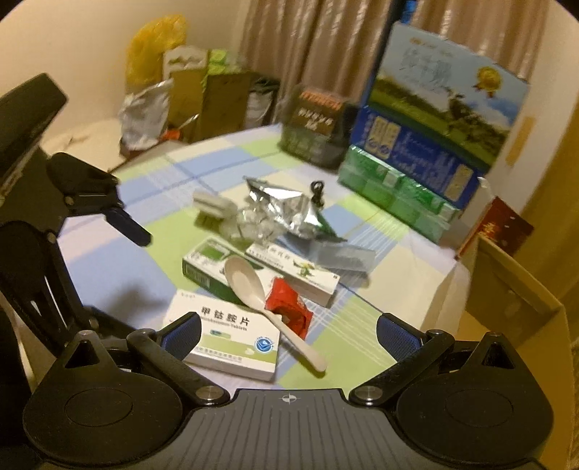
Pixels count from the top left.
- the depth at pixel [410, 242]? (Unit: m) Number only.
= 0.491
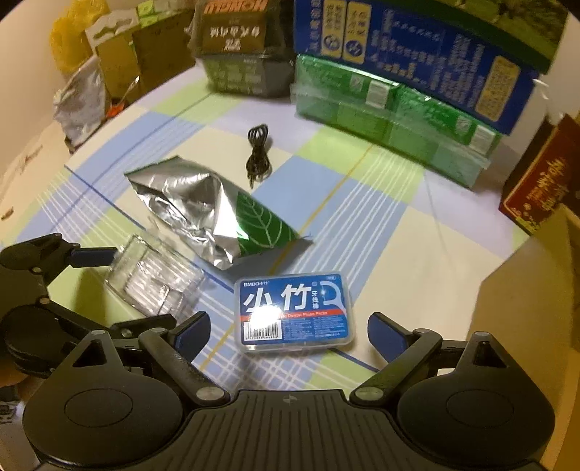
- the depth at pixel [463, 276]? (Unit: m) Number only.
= 0.228
